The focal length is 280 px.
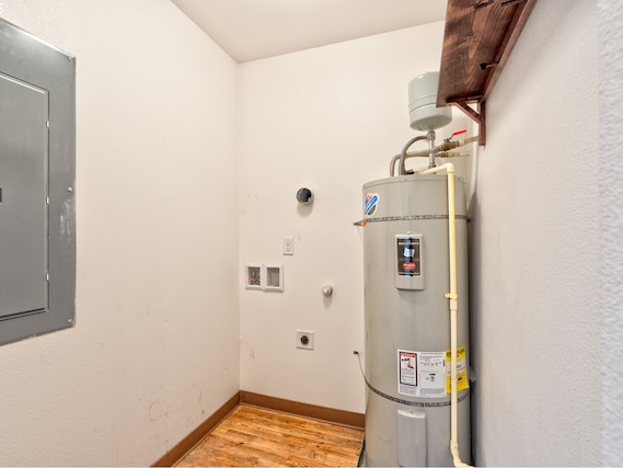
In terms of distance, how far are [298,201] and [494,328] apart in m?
1.28

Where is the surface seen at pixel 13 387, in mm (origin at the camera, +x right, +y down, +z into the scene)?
(-938, 482, 857)

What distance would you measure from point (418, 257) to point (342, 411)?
1.22 meters

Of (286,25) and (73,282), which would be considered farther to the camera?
(286,25)

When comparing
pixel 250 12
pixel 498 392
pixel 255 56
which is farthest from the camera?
pixel 255 56

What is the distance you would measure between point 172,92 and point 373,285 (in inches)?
57.9

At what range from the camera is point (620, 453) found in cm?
25

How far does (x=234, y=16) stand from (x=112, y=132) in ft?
3.31

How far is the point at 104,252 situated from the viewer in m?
1.15

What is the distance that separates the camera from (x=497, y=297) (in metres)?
1.01

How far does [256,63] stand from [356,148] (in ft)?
3.27

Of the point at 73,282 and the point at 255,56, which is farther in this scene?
the point at 255,56

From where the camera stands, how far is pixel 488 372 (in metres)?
1.13

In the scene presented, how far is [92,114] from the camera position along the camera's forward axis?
111cm

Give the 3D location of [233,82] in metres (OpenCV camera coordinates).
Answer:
(-0.57, -1.10, 2.04)

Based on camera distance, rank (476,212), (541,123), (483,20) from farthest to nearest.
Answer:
(476,212) → (483,20) → (541,123)

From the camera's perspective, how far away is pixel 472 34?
2.75ft

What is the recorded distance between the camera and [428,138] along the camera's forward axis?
1.48m

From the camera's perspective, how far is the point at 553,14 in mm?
613

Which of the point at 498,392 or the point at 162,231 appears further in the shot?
the point at 162,231

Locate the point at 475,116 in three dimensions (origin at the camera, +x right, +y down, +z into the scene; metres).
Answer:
(0.69, -0.49, 1.20)

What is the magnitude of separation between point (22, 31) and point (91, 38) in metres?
0.26

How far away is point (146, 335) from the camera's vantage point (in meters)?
1.32
